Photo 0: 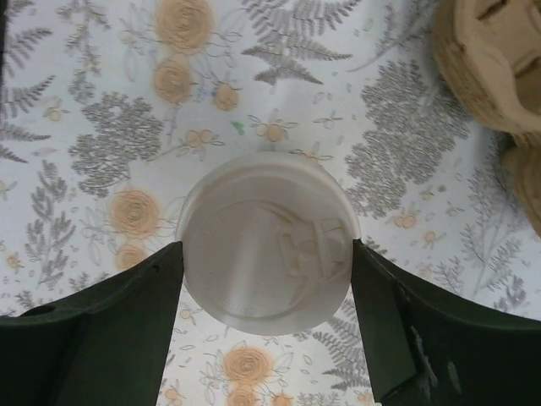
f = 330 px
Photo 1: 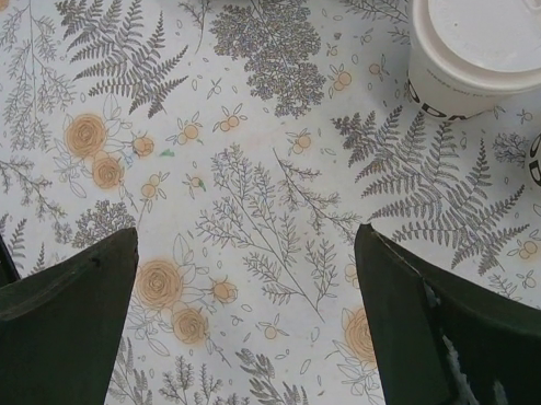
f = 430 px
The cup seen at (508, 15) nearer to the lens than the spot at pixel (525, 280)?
Yes.

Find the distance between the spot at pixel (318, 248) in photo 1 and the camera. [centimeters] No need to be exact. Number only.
33

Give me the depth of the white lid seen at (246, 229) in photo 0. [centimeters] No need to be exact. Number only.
15

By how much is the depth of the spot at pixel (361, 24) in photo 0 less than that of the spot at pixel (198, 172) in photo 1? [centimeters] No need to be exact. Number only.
12

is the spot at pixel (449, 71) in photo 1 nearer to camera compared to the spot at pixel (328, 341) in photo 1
Yes.

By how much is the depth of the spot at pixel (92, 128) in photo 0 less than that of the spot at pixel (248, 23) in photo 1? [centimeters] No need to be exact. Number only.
11

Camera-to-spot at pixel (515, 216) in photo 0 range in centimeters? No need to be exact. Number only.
28

